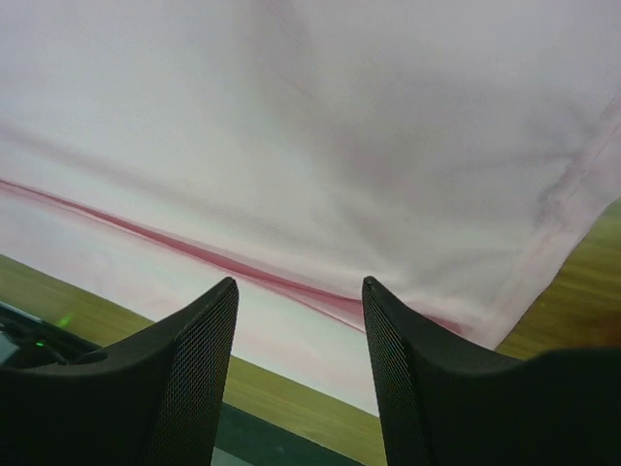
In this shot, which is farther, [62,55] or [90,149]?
[90,149]

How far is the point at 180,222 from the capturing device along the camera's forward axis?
0.783 ft

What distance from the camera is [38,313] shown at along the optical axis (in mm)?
430

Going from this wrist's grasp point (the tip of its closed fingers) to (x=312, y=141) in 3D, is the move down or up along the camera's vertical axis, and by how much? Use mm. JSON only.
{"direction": "up", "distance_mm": 62}

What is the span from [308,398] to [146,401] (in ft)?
0.90

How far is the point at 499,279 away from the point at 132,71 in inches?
7.93

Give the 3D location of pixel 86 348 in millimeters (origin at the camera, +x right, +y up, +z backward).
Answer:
(-262, -131, -436)

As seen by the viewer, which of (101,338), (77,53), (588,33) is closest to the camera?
(588,33)

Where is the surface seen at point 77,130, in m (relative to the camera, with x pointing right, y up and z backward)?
(-0.138, 0.061, -0.221)

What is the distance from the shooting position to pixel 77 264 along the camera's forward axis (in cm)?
32.3

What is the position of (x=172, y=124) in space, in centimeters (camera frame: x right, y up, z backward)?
(-7.2, 5.6, -19.3)

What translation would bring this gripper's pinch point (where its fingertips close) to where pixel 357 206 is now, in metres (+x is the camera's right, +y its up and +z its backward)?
(0.027, 0.033, -0.034)

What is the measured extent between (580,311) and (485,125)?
0.10 meters

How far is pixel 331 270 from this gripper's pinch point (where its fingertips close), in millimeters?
70

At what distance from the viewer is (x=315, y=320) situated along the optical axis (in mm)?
250

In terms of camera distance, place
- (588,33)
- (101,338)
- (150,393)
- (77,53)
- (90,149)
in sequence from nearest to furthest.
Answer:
1. (150,393)
2. (588,33)
3. (77,53)
4. (90,149)
5. (101,338)

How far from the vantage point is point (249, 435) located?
0.42 metres

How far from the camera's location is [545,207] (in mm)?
151

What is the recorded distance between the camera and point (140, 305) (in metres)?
0.33

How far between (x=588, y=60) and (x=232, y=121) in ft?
0.45

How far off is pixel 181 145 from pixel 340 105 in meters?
0.09

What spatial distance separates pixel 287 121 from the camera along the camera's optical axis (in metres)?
0.17

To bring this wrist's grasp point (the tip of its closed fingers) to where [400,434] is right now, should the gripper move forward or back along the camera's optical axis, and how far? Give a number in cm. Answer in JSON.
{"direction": "back", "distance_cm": 6.1}

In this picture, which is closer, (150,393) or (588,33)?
(150,393)

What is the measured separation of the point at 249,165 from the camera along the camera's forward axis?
19.1 centimetres

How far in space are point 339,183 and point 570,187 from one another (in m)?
0.09
